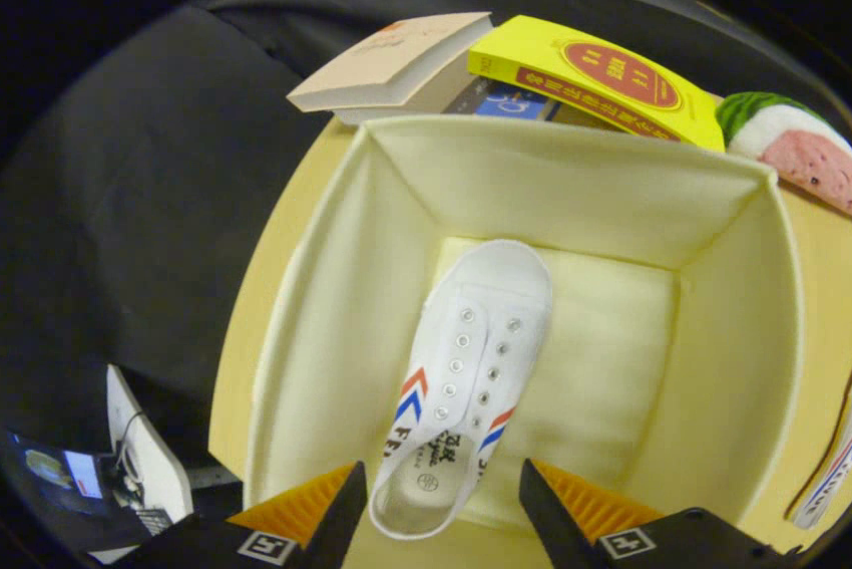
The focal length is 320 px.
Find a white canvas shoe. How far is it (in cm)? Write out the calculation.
Location: (470, 361)
Opposite edges: (407, 373), (514, 409)
Span in the image = √((514 - 407)² + (409 - 373)²) = 113 px
True span ≈ 7.9 cm
Depth = focal length × true span / span in the image = 320 × 7.9 / 113 = 22.4 cm
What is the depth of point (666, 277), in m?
0.21
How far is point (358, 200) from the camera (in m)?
0.15
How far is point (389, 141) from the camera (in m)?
0.13
